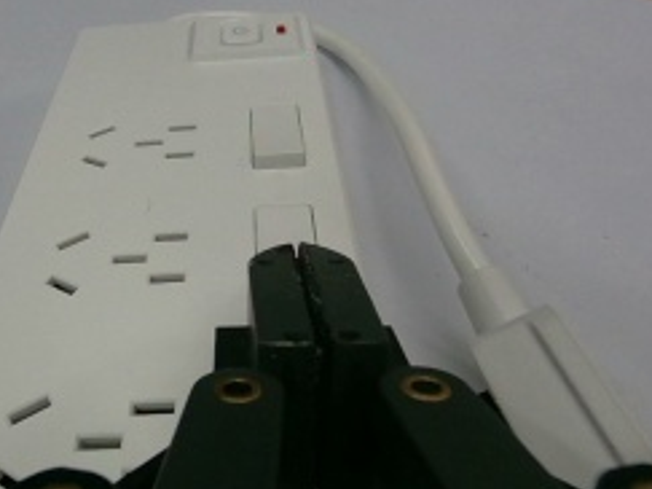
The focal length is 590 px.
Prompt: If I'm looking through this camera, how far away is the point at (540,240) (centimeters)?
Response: 17.0 cm.

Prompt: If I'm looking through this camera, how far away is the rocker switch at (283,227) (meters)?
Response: 0.130 m.

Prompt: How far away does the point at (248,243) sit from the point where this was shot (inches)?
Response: 5.1 in.

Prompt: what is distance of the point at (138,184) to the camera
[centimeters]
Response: 14.4 cm.

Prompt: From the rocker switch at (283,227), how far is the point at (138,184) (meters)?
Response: 0.042 m.

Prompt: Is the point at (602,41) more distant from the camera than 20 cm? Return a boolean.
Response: True

